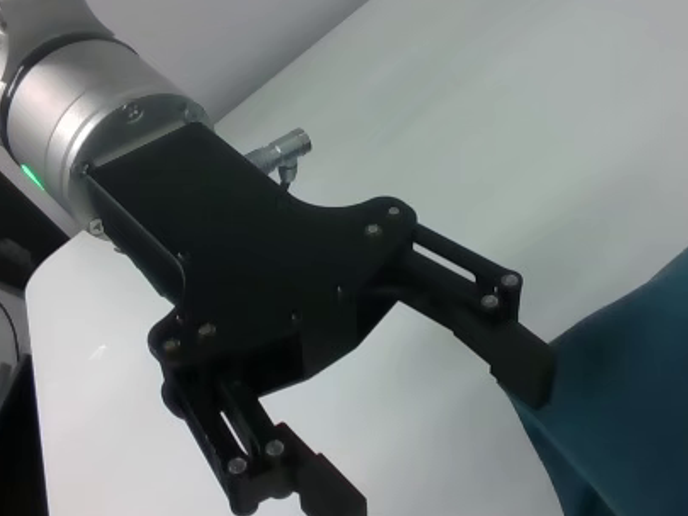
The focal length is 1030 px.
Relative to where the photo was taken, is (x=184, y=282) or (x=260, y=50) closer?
(x=184, y=282)

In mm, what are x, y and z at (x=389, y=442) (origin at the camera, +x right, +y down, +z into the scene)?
(21, 82, 461)

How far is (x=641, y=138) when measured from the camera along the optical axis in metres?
0.50

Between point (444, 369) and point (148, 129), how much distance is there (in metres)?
0.20

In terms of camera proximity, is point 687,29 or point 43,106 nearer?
point 43,106

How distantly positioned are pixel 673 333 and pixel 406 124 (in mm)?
347

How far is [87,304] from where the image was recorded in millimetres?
727

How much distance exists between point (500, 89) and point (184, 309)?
37.2 centimetres

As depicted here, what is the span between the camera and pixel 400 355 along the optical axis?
49.6 cm

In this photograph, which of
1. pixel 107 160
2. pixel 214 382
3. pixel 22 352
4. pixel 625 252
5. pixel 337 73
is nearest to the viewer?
pixel 214 382

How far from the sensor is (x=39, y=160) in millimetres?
343

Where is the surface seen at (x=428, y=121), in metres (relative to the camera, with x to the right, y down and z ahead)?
(0.052, -0.084, 0.628)

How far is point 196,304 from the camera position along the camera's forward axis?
28.1cm

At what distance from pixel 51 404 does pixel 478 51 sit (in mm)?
351

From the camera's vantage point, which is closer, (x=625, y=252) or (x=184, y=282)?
(x=184, y=282)

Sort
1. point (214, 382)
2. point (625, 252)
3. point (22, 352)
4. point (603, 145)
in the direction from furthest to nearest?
point (22, 352)
point (603, 145)
point (625, 252)
point (214, 382)

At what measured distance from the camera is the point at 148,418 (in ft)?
1.93

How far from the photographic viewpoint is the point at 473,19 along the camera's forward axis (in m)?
0.68

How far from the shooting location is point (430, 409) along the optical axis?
1.512 ft

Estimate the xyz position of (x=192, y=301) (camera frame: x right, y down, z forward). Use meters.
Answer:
(-0.041, 0.012, 0.281)

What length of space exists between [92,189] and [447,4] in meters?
0.45

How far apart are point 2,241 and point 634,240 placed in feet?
4.59

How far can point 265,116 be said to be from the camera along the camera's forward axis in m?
0.77
